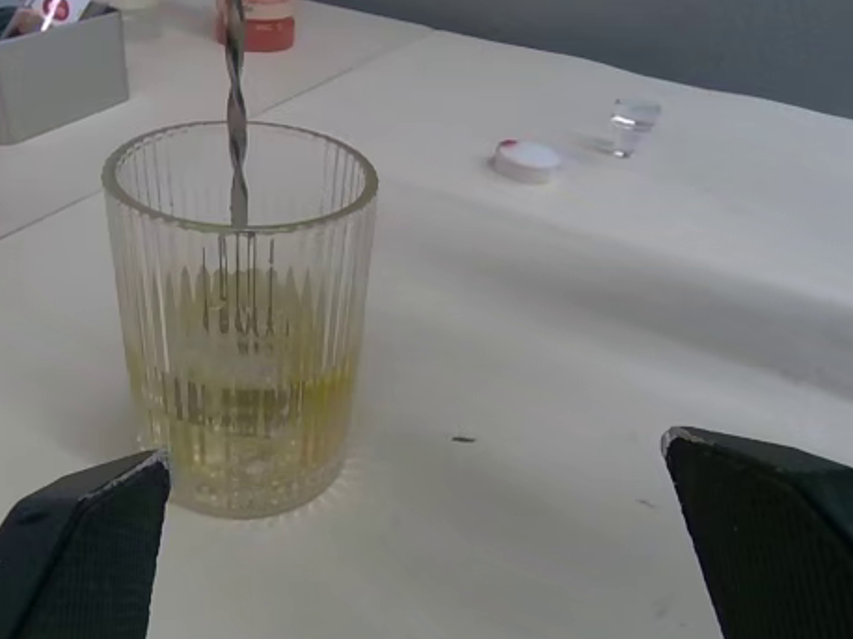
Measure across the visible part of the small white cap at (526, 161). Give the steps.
True span ~ 3.6 cm
Edges: (495, 151), (553, 171)
Apparent span = sqrt((553 - 495)**2 + (171 - 151)**2) = 61 px
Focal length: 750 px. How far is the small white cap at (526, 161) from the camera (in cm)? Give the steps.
Distance from the camera = focal length * true span / apparent span = 750 * 3.6 / 61 = 44.3 cm
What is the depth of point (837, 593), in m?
0.07
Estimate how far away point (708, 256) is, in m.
0.38
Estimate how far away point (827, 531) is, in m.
0.07
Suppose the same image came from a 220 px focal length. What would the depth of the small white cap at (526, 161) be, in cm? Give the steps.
Distance from the camera = focal length * true span / apparent span = 220 * 3.6 / 61 = 13.0 cm
